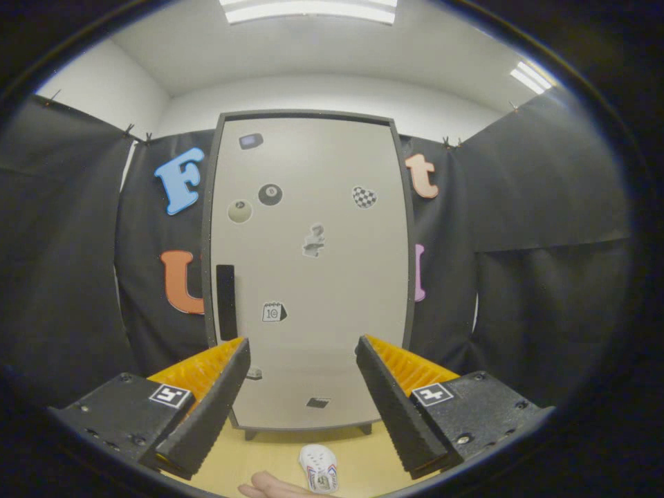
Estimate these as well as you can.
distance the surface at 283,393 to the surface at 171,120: 208.2 cm
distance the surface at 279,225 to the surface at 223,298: 17.4 cm
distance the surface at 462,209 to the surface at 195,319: 145.4 cm
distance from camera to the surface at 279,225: 37.2 cm
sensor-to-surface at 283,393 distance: 35.8 cm
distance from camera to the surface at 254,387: 34.8 cm
